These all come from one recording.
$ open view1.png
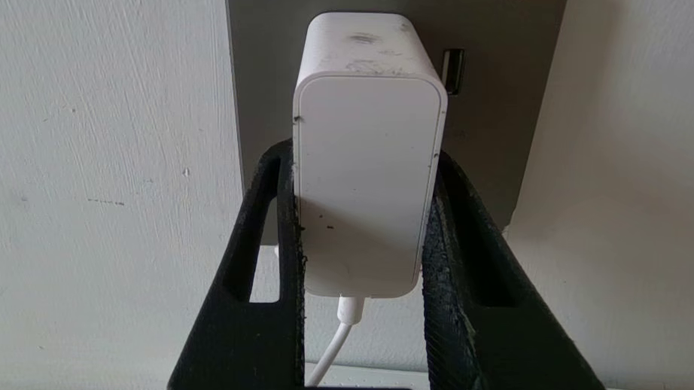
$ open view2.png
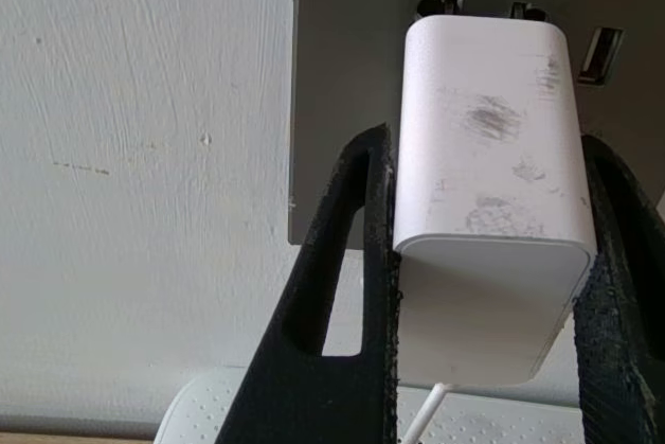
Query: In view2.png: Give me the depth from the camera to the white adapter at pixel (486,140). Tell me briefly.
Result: Approximately 4in.
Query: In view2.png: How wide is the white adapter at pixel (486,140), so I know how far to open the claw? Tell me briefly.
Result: Looks like 1in.
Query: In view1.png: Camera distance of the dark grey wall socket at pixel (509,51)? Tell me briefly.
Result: Roughly 5in.
